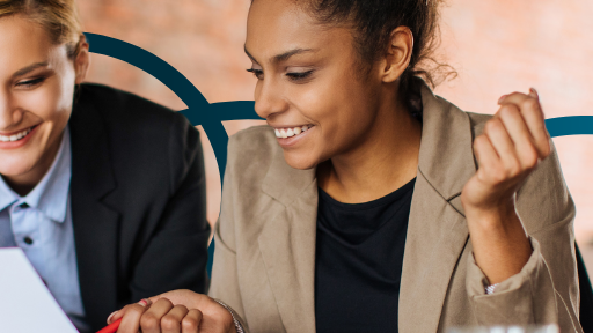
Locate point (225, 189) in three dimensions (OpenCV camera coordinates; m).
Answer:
(-0.12, 0.04, 1.54)

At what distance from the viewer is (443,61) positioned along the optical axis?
1598 millimetres

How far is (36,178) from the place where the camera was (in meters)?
1.56

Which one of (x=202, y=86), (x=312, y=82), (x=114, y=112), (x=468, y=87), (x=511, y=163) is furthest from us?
(x=468, y=87)

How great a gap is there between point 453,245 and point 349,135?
0.22 metres

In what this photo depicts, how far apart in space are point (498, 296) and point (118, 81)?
138 inches

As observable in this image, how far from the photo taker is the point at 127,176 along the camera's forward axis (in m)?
1.56

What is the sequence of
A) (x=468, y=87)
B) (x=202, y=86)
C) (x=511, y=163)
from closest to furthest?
(x=511, y=163) < (x=202, y=86) < (x=468, y=87)

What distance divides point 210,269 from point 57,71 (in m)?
0.49

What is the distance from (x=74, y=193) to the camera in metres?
1.53

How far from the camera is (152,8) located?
463 cm

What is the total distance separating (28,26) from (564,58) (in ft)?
20.1

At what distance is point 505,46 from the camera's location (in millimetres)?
6512

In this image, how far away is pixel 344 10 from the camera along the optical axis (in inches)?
54.3

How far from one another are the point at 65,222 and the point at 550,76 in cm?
582

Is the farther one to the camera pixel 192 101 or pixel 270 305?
pixel 192 101

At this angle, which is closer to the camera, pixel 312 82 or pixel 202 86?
pixel 312 82

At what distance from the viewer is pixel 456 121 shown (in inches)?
56.2

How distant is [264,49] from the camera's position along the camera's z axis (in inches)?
53.4

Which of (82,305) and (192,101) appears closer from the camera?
(82,305)

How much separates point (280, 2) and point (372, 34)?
0.48ft

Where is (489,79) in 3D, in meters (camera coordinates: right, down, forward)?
(1.30, -0.59, 6.30)

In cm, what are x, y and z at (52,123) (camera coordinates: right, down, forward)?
(-40, -7, 148)
